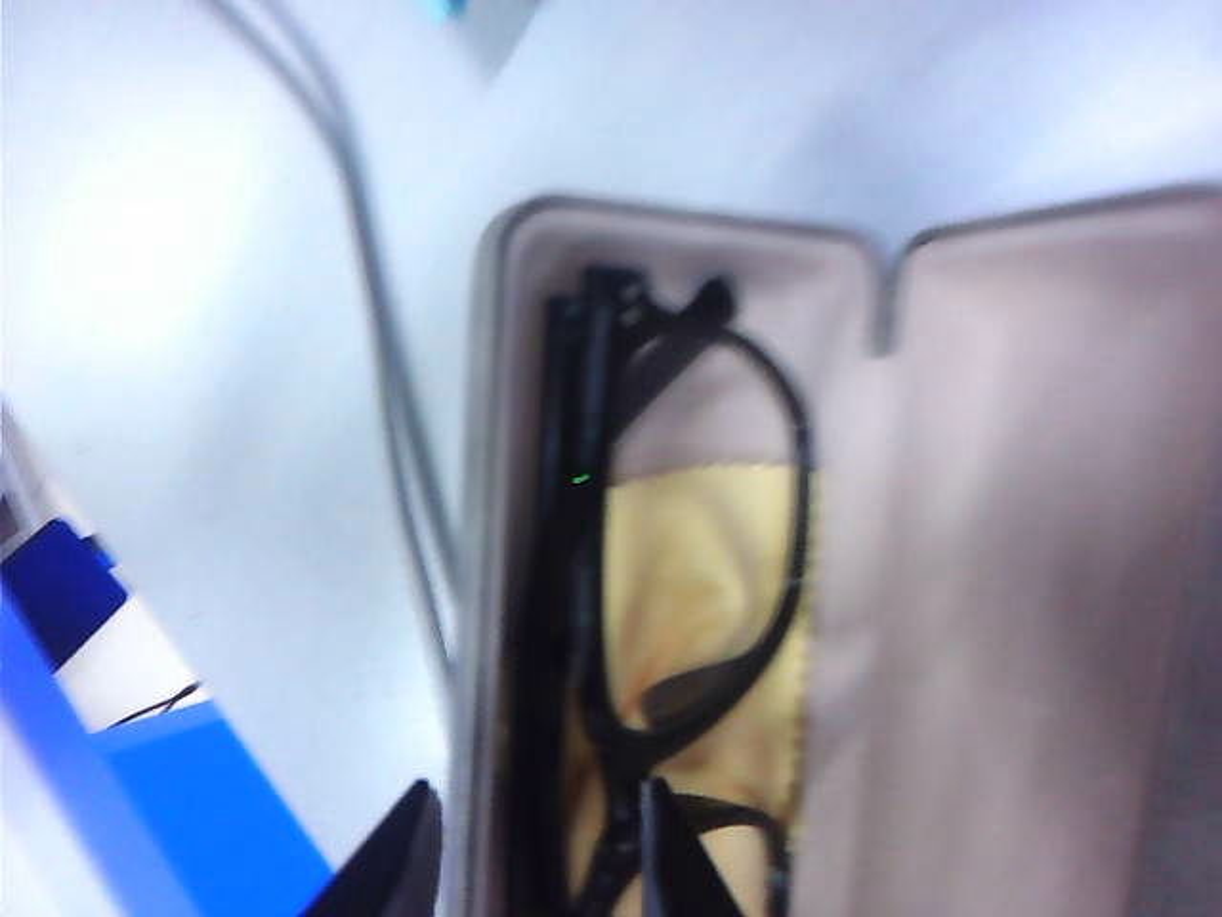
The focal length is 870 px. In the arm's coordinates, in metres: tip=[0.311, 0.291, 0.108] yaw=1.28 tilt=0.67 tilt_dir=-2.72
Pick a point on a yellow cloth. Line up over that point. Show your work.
Yellow cloth: at (697, 535)
Going straight down, the gripper lands at: (734, 655)
Offset right in the picture ≈ -0.006 m
Offset up in the picture ≈ 0.020 m
Picture right, in the arm's axes = (cos(yaw), sin(yaw)) = (cos(1.28), sin(1.28)) = (0.287, 0.958)
Picture up, in the arm's axes = (-sin(yaw), cos(yaw)) = (-0.958, 0.287)
Move = offset right * picture right + offset up * picture up = -0.006 * (0.287, 0.958) + 0.020 * (-0.958, 0.287) = (-0.021, 0.000) m
Goal = tip + move = (0.311, 0.291) + (-0.021, 0.000) = (0.290, 0.291) m
Distance to move = sqrt((-0.021)^2 + 0.000^2) = 0.021 m
Already lined up (within 0.02 m)? 0.021 >= 0.02, so no
